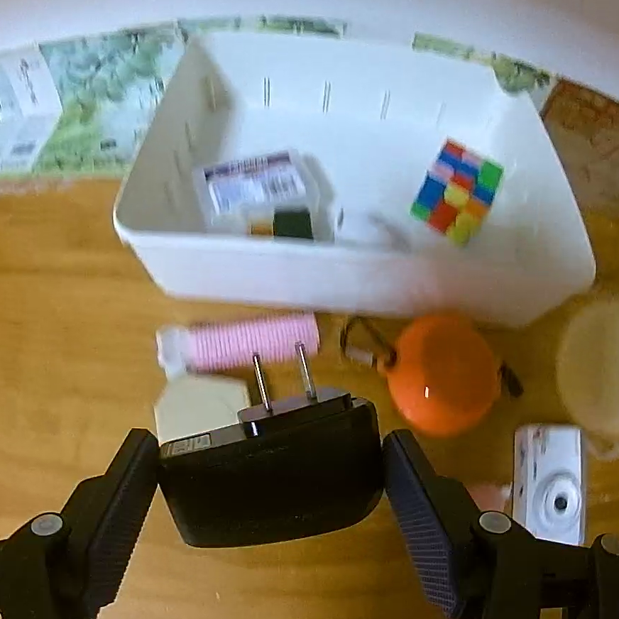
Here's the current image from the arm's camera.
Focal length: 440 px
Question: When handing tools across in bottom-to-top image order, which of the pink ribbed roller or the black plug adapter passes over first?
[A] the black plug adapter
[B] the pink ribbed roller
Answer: [A] the black plug adapter

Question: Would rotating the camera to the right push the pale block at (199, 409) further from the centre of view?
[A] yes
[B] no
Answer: [A] yes

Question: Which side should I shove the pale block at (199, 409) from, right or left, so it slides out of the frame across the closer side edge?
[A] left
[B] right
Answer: [B] right

